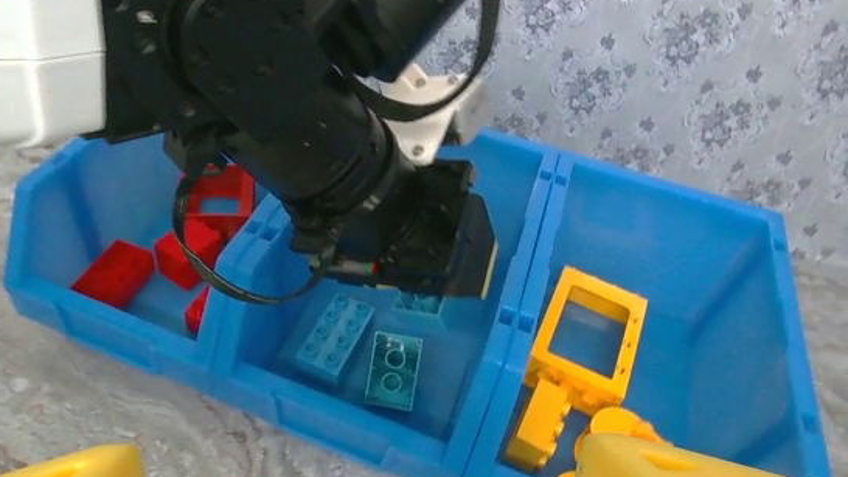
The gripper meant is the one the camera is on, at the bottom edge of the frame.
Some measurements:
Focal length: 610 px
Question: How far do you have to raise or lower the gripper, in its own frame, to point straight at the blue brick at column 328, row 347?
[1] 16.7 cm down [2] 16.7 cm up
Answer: [1]

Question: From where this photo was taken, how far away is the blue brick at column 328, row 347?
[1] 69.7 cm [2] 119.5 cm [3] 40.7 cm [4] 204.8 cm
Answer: [3]

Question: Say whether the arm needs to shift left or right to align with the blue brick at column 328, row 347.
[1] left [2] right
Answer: [1]

